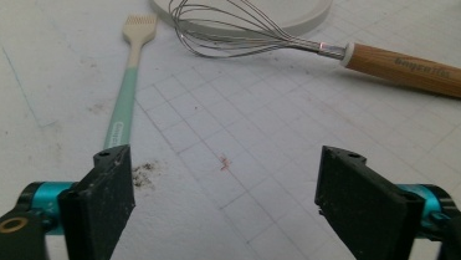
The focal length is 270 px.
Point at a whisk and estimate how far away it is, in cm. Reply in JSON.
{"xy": [226, 30], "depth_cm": 25.0}
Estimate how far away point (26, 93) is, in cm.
21.6
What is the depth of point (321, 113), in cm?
20.1
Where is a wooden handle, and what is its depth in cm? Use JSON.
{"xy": [413, 71], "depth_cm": 20.4}
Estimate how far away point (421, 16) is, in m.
0.284
